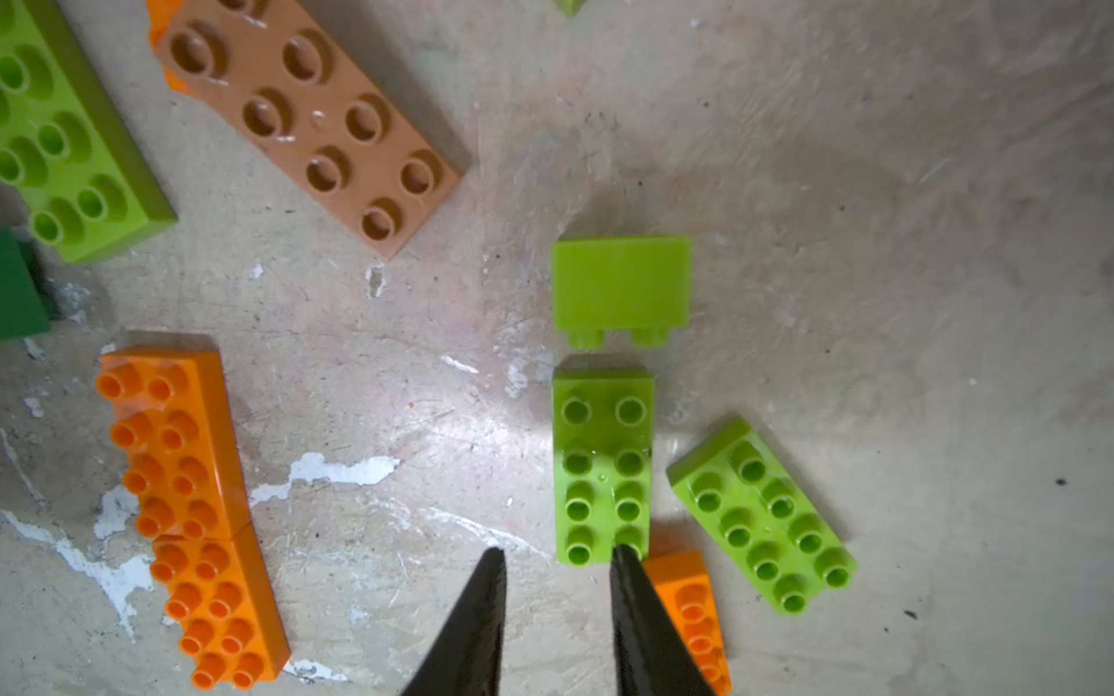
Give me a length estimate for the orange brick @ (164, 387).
0.063 meters
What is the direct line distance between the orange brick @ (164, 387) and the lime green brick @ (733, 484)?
0.185 meters
